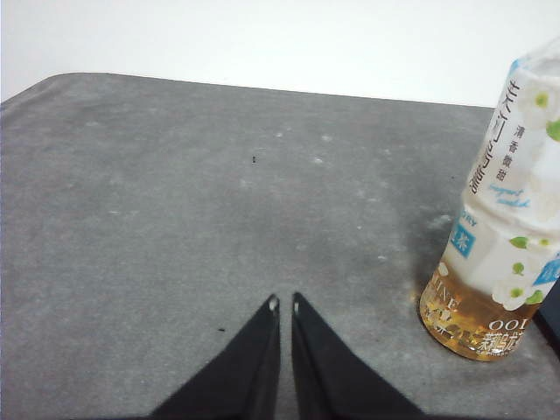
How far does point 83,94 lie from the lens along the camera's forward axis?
59.0 cm

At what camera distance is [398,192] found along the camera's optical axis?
427mm

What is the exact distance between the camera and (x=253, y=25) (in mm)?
630

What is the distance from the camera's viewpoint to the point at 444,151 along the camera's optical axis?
1.731ft

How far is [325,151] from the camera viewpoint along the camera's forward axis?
0.495 m

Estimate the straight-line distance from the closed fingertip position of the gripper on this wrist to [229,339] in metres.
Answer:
0.142

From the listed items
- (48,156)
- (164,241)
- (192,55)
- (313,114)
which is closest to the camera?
(164,241)

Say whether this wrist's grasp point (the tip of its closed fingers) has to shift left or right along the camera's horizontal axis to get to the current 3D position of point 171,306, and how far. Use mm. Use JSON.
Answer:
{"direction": "left", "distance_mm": 79}

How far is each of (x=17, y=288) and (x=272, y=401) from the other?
244 mm

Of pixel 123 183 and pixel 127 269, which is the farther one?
pixel 123 183

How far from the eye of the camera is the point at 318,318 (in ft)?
0.340

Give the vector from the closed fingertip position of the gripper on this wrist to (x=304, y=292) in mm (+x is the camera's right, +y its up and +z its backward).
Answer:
(12, -31, -167)

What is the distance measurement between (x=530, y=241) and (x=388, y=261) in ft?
0.453

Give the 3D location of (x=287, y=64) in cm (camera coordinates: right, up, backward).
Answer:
(0.1, 24.3, -66.2)

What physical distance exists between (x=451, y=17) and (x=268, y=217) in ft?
1.606

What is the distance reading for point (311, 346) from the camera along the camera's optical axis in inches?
3.47

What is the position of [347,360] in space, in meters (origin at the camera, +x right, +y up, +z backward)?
(0.013, -0.031, -0.082)

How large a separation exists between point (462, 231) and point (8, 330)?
27.7 cm

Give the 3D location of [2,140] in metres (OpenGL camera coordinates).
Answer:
(-0.318, 0.079, -0.446)

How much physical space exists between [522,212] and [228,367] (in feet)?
0.569

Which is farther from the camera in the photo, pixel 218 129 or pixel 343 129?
pixel 343 129

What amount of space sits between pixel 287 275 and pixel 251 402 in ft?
0.751

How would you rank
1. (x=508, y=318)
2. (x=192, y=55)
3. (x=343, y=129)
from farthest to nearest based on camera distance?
(x=192, y=55), (x=343, y=129), (x=508, y=318)

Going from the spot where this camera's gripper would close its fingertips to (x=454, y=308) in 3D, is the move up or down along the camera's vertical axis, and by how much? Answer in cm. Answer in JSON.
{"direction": "down", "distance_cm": 3.0}

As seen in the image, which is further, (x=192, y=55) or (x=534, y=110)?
(x=192, y=55)

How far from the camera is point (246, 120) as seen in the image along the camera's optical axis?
561mm

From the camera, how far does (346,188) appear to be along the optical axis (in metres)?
0.423
